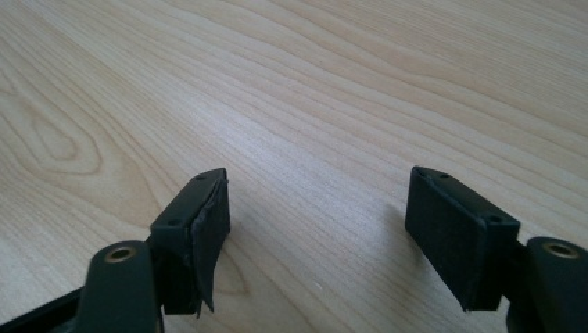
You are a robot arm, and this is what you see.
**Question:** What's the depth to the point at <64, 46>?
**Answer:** The point at <64, 46> sits about 160 mm away.

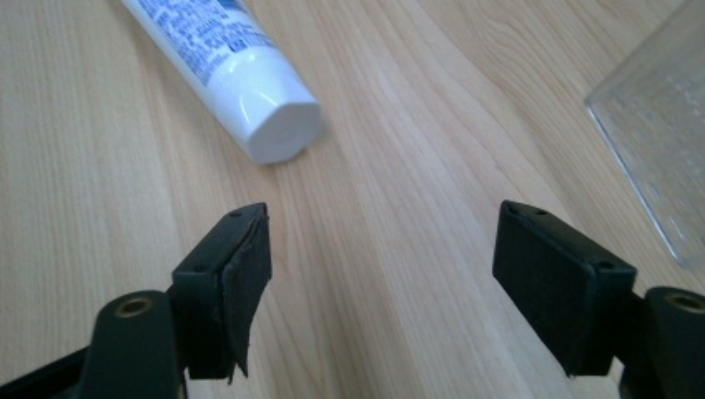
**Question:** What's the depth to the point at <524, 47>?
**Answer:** The point at <524, 47> sits about 204 mm away.

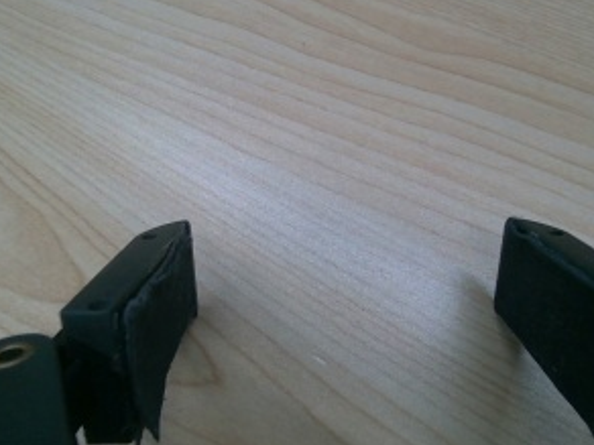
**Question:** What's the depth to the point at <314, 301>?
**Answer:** The point at <314, 301> sits about 112 mm away.

